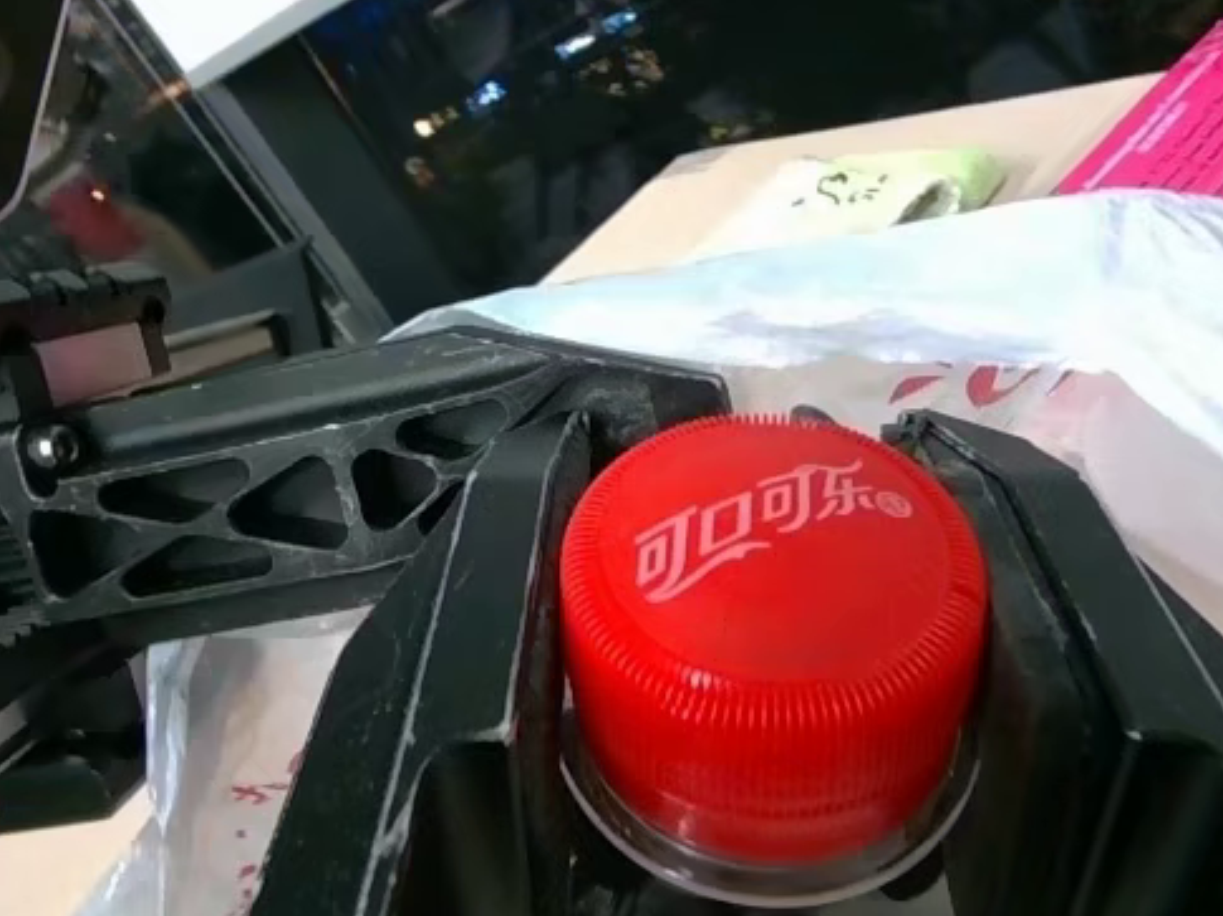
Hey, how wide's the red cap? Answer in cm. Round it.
3 centimetres

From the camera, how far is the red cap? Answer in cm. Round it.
6 centimetres

